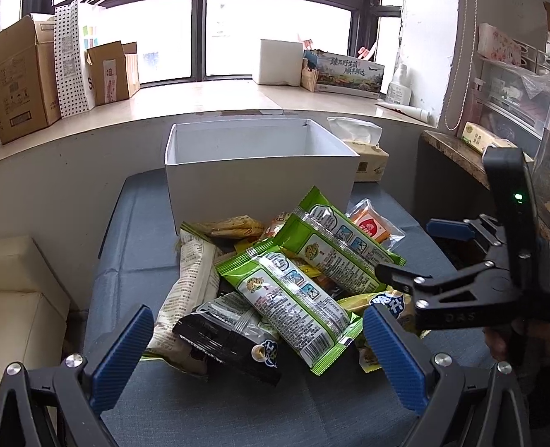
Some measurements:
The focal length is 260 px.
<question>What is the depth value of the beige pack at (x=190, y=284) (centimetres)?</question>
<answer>24.6 centimetres</answer>
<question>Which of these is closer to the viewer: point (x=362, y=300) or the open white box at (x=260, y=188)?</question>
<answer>point (x=362, y=300)</answer>
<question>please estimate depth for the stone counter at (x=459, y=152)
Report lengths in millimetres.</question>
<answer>563 millimetres</answer>
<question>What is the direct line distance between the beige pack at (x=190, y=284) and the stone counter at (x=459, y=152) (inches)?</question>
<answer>29.2 inches</answer>
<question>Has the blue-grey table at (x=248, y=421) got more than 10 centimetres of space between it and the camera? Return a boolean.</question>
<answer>true</answer>
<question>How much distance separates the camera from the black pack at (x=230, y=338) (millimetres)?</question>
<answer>206 millimetres</answer>
